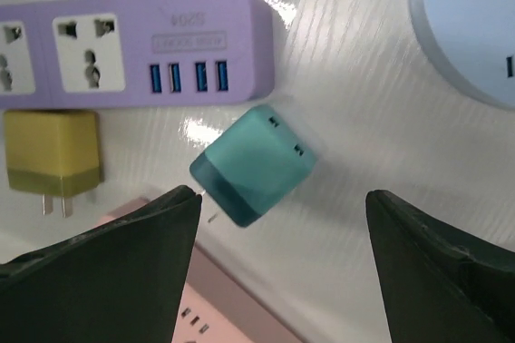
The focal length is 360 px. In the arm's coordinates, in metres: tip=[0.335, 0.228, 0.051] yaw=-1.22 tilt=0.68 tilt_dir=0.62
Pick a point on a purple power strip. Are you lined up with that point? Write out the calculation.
Purple power strip: pixel (136, 48)
Where the gripper would land, going straight down: (287, 186)
Gap right in the image ≈ -0.067 m
Gap up in the image ≈ 0.060 m
Image right, in the arm's axes = (cos(yaw), sin(yaw)) = (cos(-1.22), sin(-1.22)) = (0.344, -0.939)
Image up, in the arm's axes = (-sin(yaw), cos(yaw)) = (0.939, 0.344)
Move = gap right · image right + gap up · image up = -0.067 · (0.344, -0.939) + 0.060 · (0.939, 0.344) = (0.033, 0.084) m
New position = tip + move = (0.335, 0.228) + (0.033, 0.084) = (0.368, 0.312) m
Length of the move = √(0.033² + 0.084²) = 0.090 m
Lined up (within 0.02 m)? 0.090 ≥ 0.02, so no
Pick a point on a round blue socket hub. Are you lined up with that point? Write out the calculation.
Round blue socket hub: pixel (499, 26)
Where the gripper would land, going straight down: (287, 186)
Gap right in the image ≈ 0.078 m
Gap up in the image ≈ 0.066 m
Image right, in the arm's axes = (cos(yaw), sin(yaw)) = (cos(-1.22), sin(-1.22)) = (0.344, -0.939)
Image up, in the arm's axes = (-sin(yaw), cos(yaw)) = (0.939, 0.344)
Move = gap right · image right + gap up · image up = 0.078 · (0.344, -0.939) + 0.066 · (0.939, 0.344) = (0.089, -0.051) m
New position = tip + move = (0.335, 0.228) + (0.089, -0.051) = (0.424, 0.177) m
Length of the move = √(0.089² + (-0.051)²) = 0.103 m
Lined up (within 0.02 m)? 0.103 ≥ 0.02, so no
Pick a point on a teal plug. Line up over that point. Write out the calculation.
Teal plug: pixel (257, 163)
Where the gripper would land, going straight down: (287, 186)
Gap right in the image ≈ -0.015 m
Gap up in the image ≈ 0.010 m
Image right, in the arm's axes = (cos(yaw), sin(yaw)) = (cos(-1.22), sin(-1.22)) = (0.344, -0.939)
Image up, in the arm's axes = (-sin(yaw), cos(yaw)) = (0.939, 0.344)
Move = gap right · image right + gap up · image up = -0.015 · (0.344, -0.939) + 0.010 · (0.939, 0.344) = (0.004, 0.018) m
New position = tip + move = (0.335, 0.228) + (0.004, 0.018) = (0.339, 0.246) m
Length of the move = √(0.004² + 0.018²) = 0.018 m
Lined up before the move (within 0.02 m)? 0.018 < 0.02, so yes
